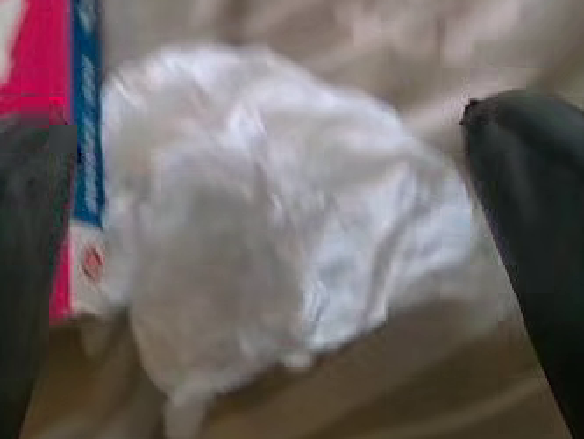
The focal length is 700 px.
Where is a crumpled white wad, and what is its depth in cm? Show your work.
Location: (265, 206)
Edge pixels: (174, 47), (338, 348)
Apparent size = sqrt((338 - 174)**2 + (348 - 47)**2) = 343 px
True size ~ 6.0 cm
Distance from the camera = focal length * true size / apparent size = 700 * 6.0 / 343 = 12.2 cm
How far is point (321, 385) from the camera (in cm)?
12.7
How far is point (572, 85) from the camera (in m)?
0.12
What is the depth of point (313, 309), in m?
0.12
